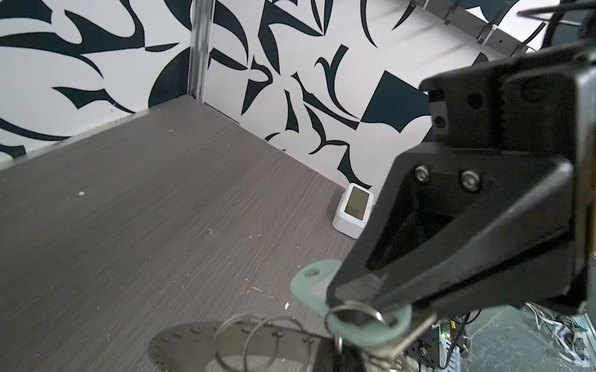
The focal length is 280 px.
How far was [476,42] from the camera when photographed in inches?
21.94

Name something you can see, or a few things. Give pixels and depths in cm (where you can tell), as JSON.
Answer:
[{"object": "silver key", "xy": [412, 330], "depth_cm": 7.5}, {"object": "flat grey plate", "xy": [192, 348]}, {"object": "mint-green tag", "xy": [380, 326], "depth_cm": 7.5}]

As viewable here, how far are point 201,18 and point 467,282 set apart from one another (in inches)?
34.14

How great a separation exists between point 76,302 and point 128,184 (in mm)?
219

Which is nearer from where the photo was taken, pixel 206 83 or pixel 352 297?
pixel 352 297

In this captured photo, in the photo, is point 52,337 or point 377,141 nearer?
point 52,337

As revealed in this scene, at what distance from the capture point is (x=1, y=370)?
1.123ft

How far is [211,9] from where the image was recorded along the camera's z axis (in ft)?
2.524

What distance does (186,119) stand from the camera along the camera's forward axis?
2.534ft

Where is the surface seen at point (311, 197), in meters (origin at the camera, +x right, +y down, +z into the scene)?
(0.040, 0.028, 0.703)

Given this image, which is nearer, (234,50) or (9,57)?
(9,57)

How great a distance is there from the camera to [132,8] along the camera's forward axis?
2.054 feet

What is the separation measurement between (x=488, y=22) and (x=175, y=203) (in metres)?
0.688

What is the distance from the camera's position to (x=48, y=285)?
0.412 meters

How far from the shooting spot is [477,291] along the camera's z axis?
0.260 ft

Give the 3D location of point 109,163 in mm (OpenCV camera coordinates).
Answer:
(-353, -39, 593)

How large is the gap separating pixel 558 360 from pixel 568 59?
0.808 metres

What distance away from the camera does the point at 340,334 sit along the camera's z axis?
0.255ft
